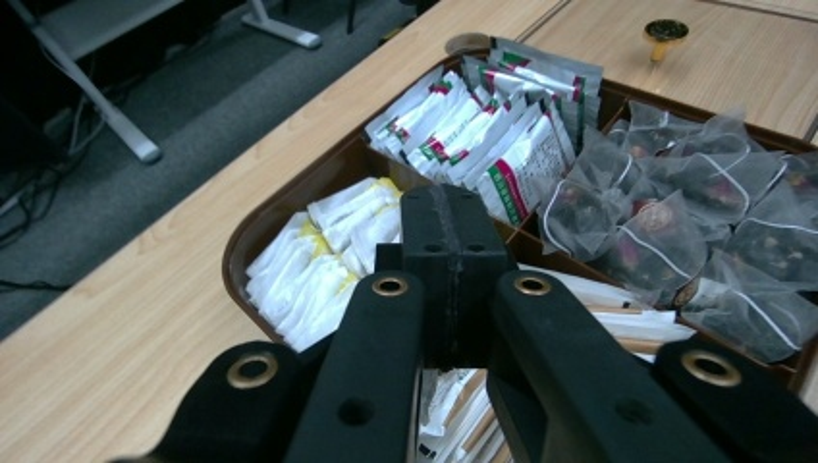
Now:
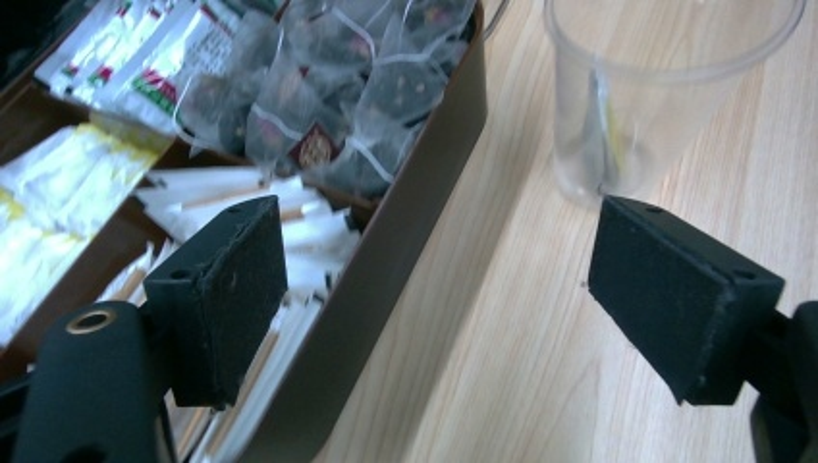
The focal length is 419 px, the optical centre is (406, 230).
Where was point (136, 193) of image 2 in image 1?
hidden
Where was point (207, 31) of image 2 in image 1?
[547, 135]
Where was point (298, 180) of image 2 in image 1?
[672, 314]
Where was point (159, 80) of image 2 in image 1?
[507, 171]
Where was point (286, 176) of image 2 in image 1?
[662, 308]
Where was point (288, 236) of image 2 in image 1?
hidden
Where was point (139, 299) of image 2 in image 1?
hidden
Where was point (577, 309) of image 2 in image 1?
out of view
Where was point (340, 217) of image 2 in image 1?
hidden
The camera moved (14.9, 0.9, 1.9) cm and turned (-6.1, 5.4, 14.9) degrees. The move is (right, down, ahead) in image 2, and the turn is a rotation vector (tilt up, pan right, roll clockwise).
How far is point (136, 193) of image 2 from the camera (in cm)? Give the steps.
Match in image 1: hidden, so can't triangulate
Depth: about 19.4 cm
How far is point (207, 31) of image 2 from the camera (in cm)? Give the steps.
Match in image 1: (547, 135)
Lens distortion: small
Corrected for the turn = (547, 135) rotated by (6.1, -5.4, -14.9) degrees = (474, 61)
Disparity in x = 474 - 207 = 267 px
Pixels from centre = 474 - 406 = 68 px
Depth = (focal length * move right - pixels from centre * move ahead) / disparity = (419 * 14.9 - 68 * 1.9) / 267 = (6243.1 - 129.2) / 267 = 6113.9 / 267 = 22.9 cm
